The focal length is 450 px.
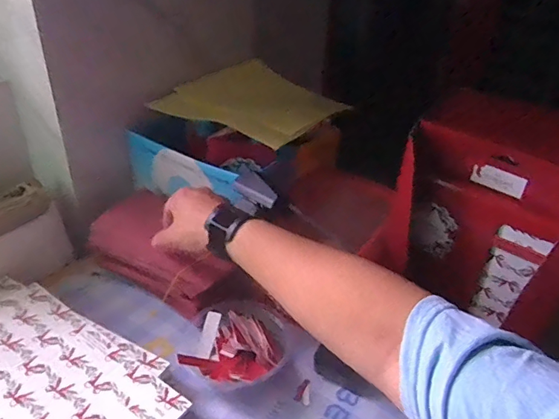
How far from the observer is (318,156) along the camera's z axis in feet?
2.129

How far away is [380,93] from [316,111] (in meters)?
0.125

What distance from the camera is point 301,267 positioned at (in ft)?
1.280

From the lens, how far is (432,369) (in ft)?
0.976

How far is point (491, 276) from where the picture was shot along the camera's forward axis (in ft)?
1.681

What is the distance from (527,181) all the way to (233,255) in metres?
0.308

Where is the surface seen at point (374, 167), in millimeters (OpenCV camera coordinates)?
(184, -81, 866)

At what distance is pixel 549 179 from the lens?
439mm

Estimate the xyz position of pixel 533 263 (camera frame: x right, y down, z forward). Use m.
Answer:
(0.271, 0.057, 0.468)

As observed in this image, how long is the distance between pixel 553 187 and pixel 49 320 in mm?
540

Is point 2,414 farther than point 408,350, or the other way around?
point 2,414

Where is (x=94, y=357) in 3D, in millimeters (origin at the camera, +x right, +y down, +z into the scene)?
(-182, 147, 459)

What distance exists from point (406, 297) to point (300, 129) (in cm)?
34.9

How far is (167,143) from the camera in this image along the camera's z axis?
2.016 ft

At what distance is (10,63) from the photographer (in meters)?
0.579

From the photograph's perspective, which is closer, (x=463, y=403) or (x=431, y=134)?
(x=463, y=403)

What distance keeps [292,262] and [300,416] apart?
175 millimetres

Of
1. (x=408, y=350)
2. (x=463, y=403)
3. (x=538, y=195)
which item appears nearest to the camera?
(x=463, y=403)

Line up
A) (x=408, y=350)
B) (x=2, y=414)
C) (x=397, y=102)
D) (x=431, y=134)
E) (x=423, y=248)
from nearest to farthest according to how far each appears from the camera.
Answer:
(x=408, y=350), (x=2, y=414), (x=431, y=134), (x=423, y=248), (x=397, y=102)

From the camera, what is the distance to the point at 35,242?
640mm

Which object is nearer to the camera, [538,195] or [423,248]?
[538,195]

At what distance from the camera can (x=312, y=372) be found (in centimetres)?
50.1

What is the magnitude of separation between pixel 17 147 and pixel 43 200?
9.1 cm
